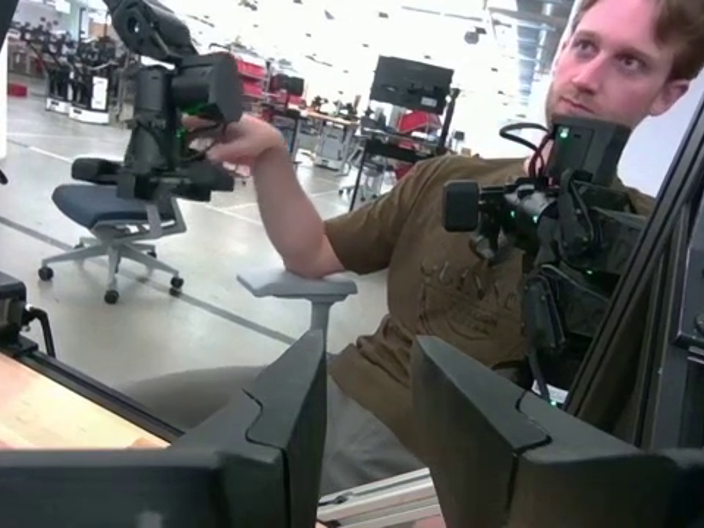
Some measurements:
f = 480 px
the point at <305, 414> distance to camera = 7 cm
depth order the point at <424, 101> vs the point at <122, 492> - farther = the point at <424, 101>
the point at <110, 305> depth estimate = 213 cm
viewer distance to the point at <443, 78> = 319 cm
